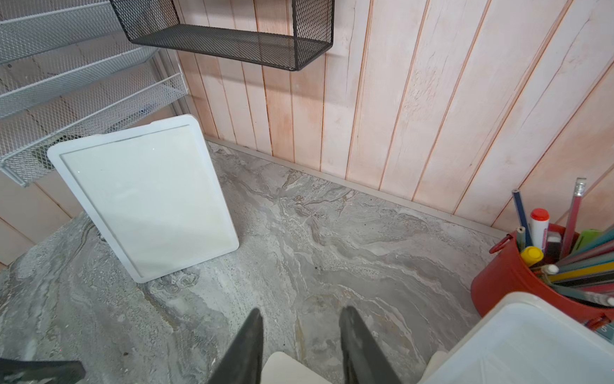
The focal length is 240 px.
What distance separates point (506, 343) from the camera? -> The range from the camera to point (506, 343) is 0.166 m.
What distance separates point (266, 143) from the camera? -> The range from the camera to point (266, 143) is 0.600 m.
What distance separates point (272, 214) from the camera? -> The range from the camera to point (272, 214) is 0.471 m.
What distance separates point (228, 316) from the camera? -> The range from the camera to point (228, 316) is 0.346 m.
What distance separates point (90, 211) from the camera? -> The range from the camera to point (90, 211) is 0.302 m.
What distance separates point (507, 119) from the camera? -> The range from the camera to point (507, 119) is 0.354 m.
